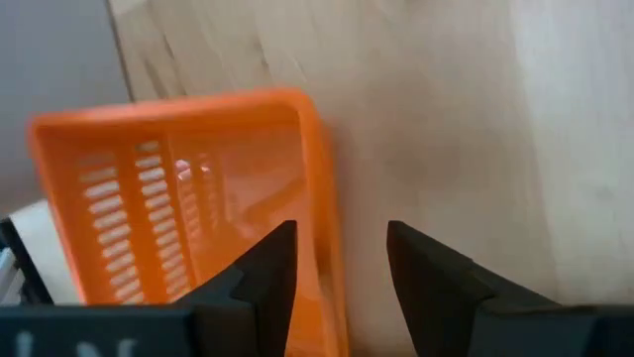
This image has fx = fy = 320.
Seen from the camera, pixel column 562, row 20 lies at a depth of 107 millimeters.
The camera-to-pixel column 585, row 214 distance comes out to 121 millimeters.
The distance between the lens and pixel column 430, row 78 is 124 millimeters.
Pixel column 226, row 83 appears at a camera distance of 152 millimeters.
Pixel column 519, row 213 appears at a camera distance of 128 millimeters.
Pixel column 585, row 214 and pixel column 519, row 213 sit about 22 millimeters from each other.
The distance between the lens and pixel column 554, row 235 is 127 millimeters.
